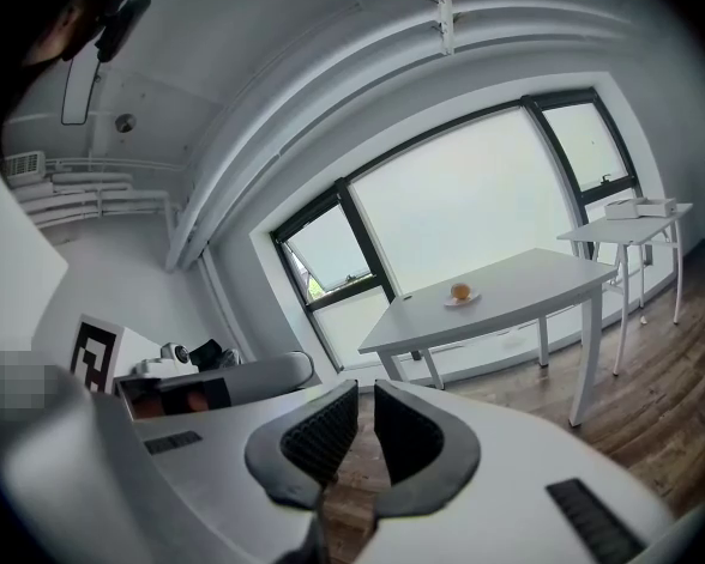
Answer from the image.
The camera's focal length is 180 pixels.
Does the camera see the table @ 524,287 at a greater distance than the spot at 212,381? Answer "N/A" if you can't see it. Yes.
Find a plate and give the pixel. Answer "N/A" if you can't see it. 451,301
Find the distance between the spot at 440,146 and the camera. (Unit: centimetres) 108.5 cm.
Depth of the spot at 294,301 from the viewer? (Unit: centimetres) 174.0 cm.
